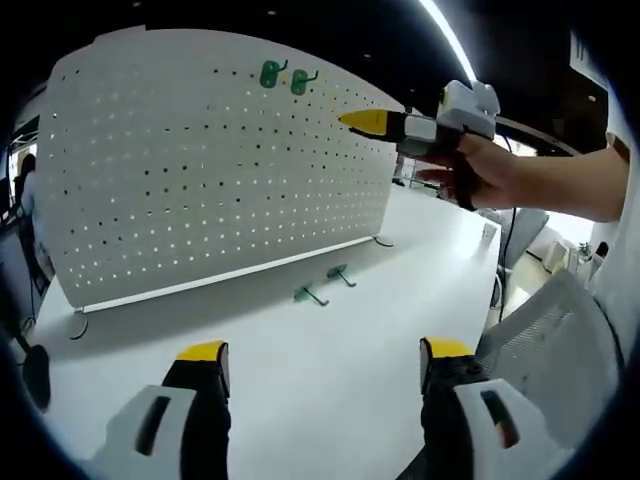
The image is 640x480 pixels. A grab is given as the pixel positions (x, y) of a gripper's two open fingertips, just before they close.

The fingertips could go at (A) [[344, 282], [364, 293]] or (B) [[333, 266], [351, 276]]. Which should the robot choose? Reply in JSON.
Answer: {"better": "B", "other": "misses"}

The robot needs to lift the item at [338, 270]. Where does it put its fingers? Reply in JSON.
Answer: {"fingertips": [[320, 268], [353, 277]]}

